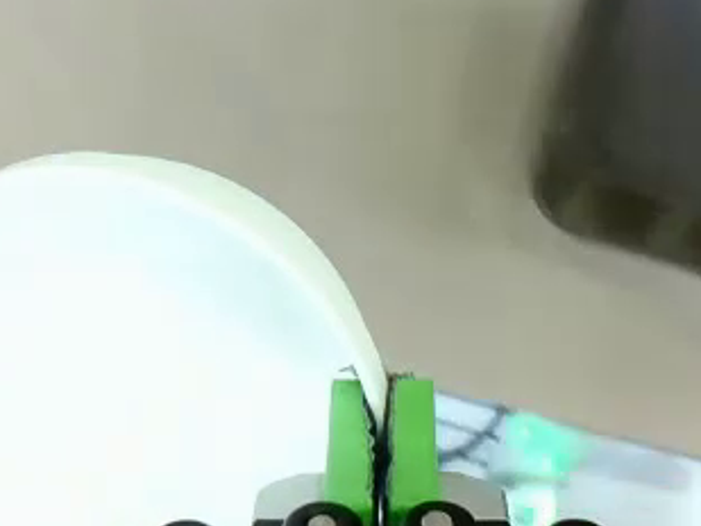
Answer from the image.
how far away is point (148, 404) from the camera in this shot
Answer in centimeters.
Looks like 18.7 centimeters.

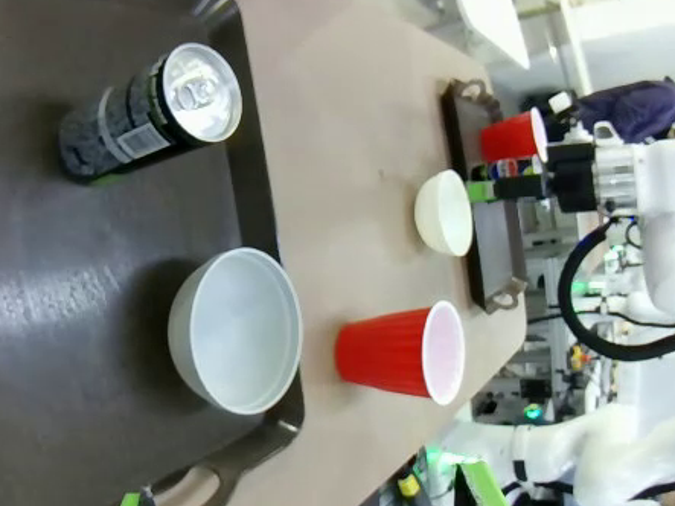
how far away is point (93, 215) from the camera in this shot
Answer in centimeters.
Looks like 34.4 centimeters.

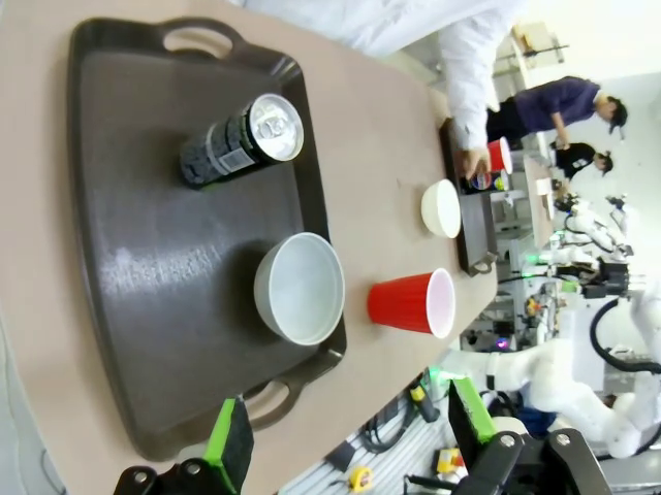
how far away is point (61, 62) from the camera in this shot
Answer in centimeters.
Looks like 23.3 centimeters.

